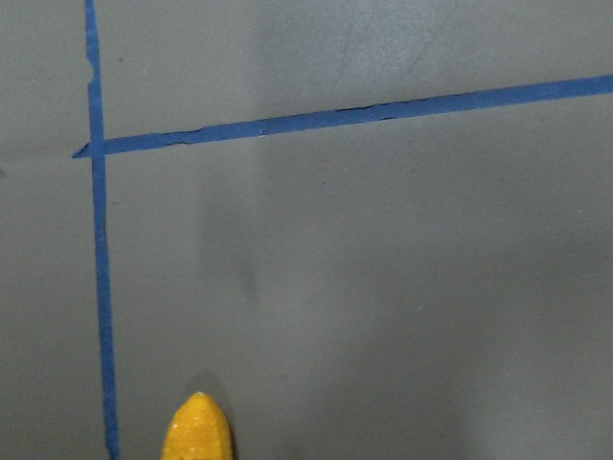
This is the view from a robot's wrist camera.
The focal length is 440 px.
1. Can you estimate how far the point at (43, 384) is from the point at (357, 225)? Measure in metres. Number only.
0.236
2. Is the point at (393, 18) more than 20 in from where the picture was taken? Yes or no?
no
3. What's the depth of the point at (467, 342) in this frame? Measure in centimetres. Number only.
25.5
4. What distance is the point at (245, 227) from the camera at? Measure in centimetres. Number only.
27.8
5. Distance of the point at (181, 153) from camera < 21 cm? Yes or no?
no
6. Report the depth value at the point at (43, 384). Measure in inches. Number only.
11.7
